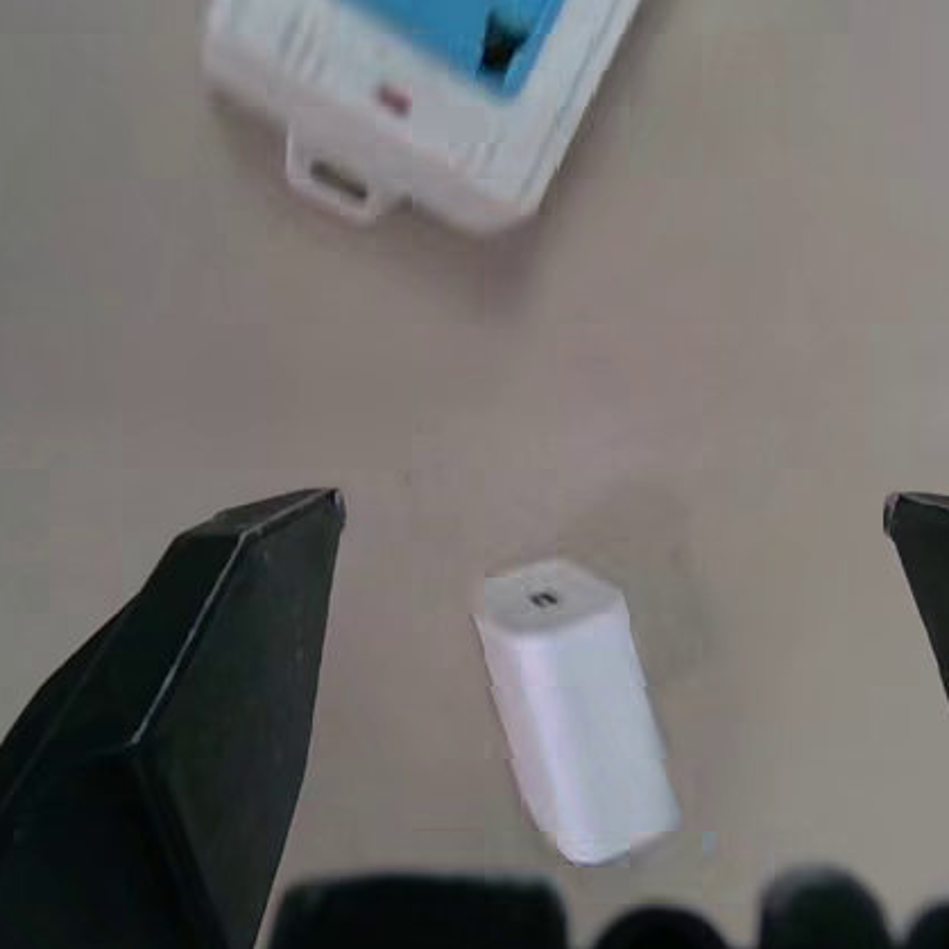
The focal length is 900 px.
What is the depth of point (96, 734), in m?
0.059
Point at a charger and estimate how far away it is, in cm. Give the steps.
Position in the image: (578, 712)
Edges: (536, 562), (613, 857)
Size in the image = sqrt((613 - 536)**2 + (857 - 562)**2) = 305 px
Actual size ~ 6.2 cm
Distance from the camera = focal length * actual size / size in the image = 900 * 6.2 / 305 = 18.3 cm
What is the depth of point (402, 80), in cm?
14.6
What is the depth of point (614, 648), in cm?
17.3
